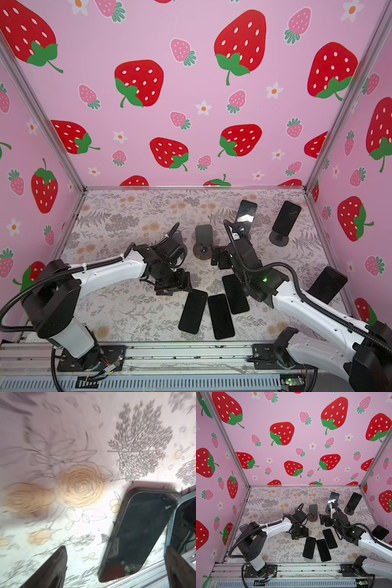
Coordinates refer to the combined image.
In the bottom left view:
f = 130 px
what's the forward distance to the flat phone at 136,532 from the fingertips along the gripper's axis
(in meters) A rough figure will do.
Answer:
Looks like 0.05 meters.
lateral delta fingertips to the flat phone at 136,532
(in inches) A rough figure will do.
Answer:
Approximately 1 inch right.
